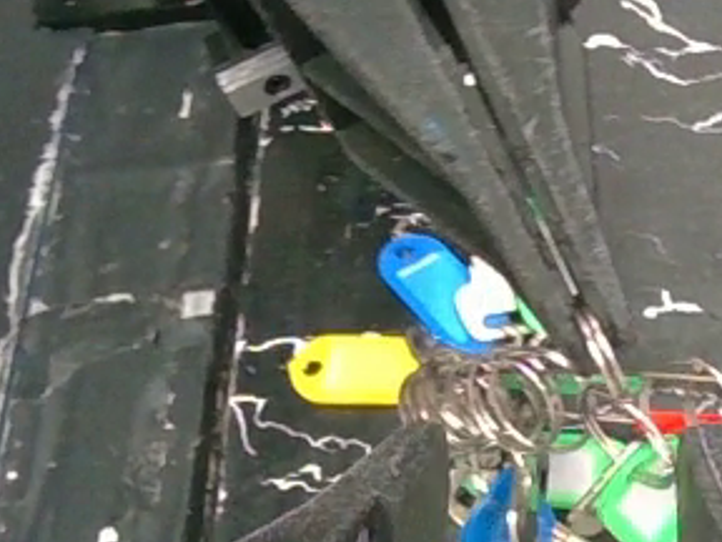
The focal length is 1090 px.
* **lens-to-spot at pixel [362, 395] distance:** 13 inches.
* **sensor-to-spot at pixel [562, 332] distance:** 7 inches.
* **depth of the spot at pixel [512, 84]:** 7 inches.
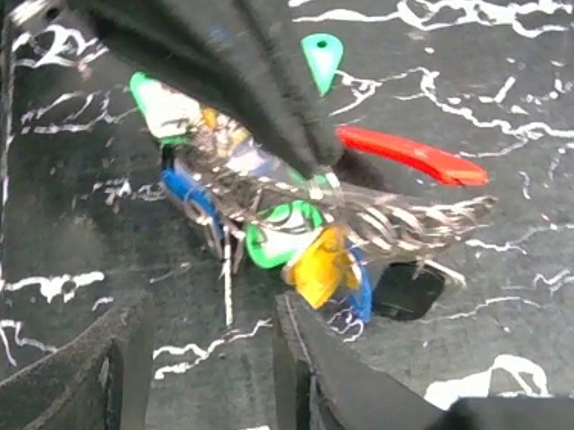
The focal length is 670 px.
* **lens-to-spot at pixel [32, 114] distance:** 12 inches.
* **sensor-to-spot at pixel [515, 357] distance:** 10 inches.
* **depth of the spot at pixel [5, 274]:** 11 inches.
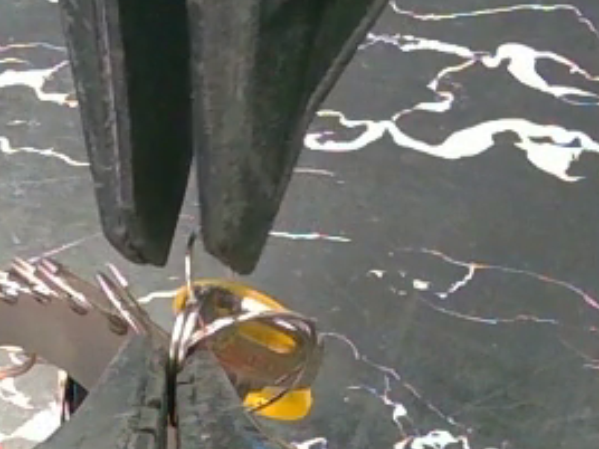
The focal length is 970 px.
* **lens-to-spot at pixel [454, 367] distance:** 11 inches.
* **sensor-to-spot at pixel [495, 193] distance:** 13 inches.
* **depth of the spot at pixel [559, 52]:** 14 inches.
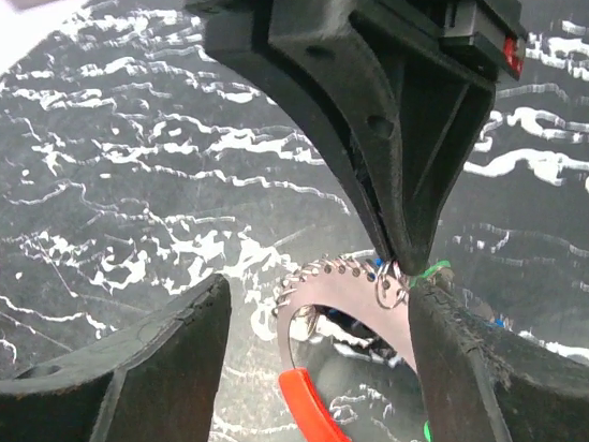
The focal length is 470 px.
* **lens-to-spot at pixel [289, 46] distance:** 4 inches.
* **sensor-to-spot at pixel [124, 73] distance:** 20 inches.
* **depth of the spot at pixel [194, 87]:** 18 inches.
